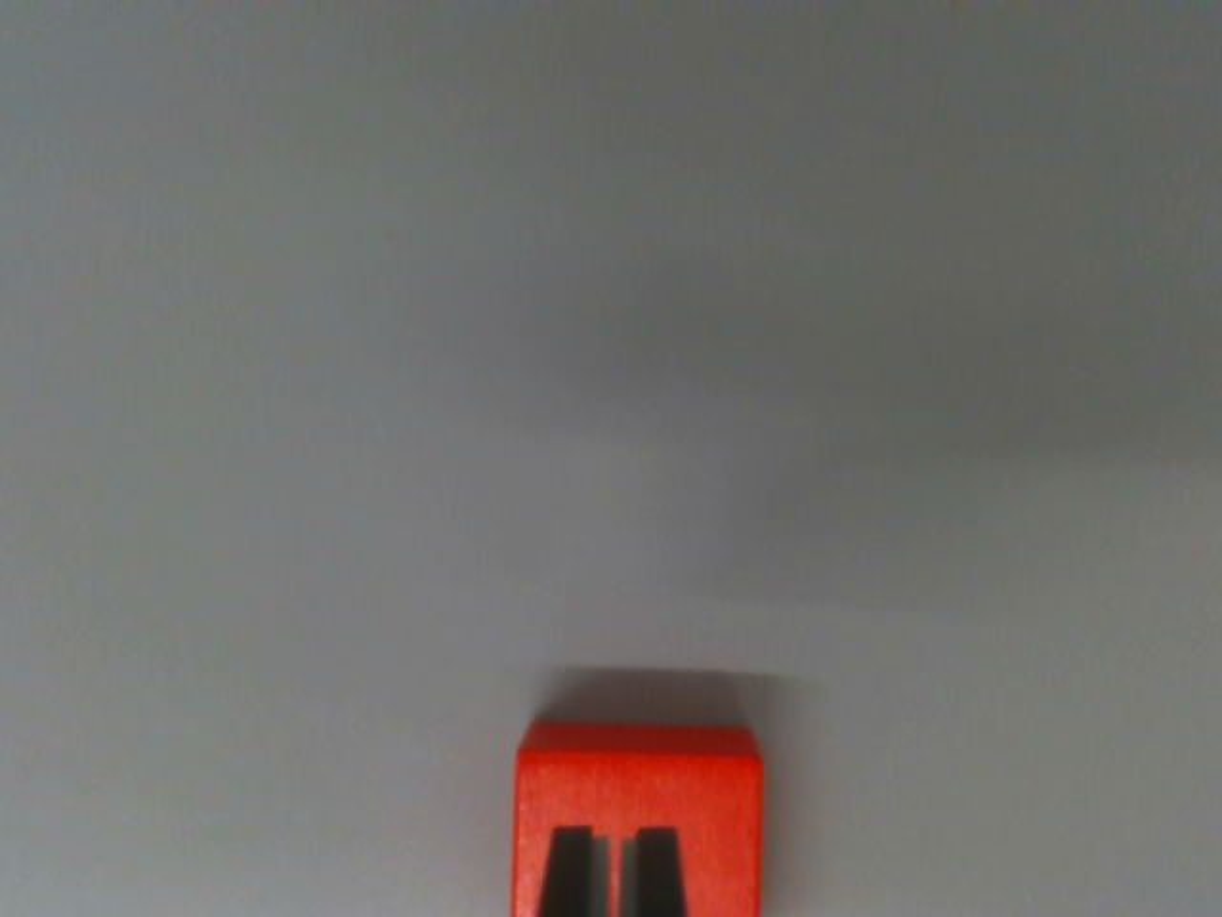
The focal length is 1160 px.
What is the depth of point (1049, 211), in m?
0.220
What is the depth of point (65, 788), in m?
0.228
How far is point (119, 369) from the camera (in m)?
0.226
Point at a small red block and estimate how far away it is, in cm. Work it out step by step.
Position in the image: (613, 778)
Edges: (514, 818), (760, 825)
Size in the image = √((760 − 514)² + (825 − 818)²) = 246 px
Physical size ≈ 4.3 cm
Distance = focal length × physical size / size in the image = 1160 × 4.3 / 246 = 20.3 cm
